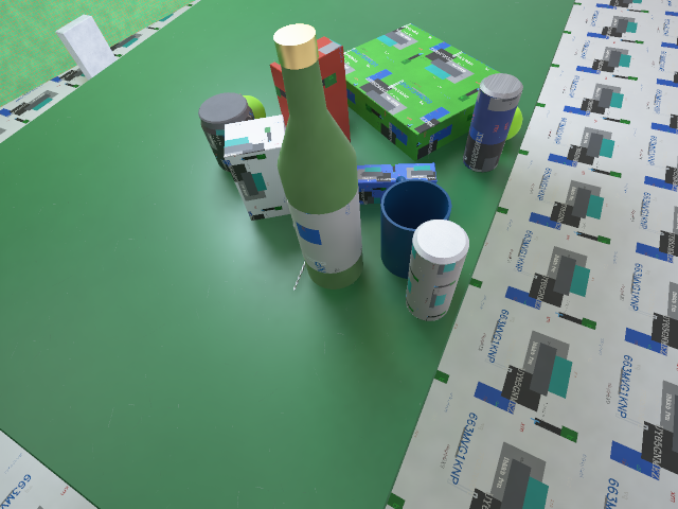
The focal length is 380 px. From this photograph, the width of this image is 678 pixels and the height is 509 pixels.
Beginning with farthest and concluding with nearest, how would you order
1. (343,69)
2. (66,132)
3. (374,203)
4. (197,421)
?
(66,132) → (374,203) → (343,69) → (197,421)

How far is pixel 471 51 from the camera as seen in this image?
0.780 metres

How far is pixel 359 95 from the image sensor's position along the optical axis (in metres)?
0.657

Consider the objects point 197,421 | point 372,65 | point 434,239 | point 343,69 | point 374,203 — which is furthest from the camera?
point 372,65

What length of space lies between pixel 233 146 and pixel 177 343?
0.254 meters

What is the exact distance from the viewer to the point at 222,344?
0.467 m

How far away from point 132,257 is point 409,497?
3.175 ft

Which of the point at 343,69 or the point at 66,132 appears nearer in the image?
the point at 343,69

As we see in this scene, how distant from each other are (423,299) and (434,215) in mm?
121

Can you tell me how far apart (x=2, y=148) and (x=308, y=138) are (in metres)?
0.751

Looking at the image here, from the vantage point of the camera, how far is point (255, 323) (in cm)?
47.8

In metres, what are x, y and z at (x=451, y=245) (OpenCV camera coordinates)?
(0.106, -0.008, 0.358)

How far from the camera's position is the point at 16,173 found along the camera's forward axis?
68.7 cm

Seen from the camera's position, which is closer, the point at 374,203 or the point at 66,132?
the point at 374,203

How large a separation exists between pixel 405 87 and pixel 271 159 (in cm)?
29.6

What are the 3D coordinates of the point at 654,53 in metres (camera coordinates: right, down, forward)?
(1.733, -1.104, 2.102)

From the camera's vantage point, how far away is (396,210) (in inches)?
19.35

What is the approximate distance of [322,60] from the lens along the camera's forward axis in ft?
1.580

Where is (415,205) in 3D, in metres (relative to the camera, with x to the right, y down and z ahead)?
(0.098, -0.063, 0.488)

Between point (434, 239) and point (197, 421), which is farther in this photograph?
point (197, 421)

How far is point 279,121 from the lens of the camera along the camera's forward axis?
1.648ft

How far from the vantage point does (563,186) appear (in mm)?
1630

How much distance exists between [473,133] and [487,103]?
0.055m
